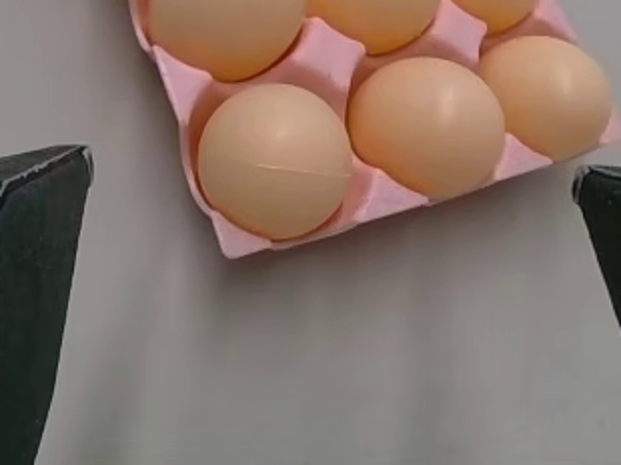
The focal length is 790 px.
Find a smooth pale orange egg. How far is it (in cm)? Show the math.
Location: (553, 91)
Edge pixels: (525, 37), (580, 152)
Apparent span = √((580 - 525)² + (152 - 37)²) = 127 px
True span ≈ 3.8 cm
Depth = focal length × true span / apparent span = 790 × 3.8 / 127 = 23.6 cm
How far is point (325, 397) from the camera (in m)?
0.19
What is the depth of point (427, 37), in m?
0.23
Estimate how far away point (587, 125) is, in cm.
22.4
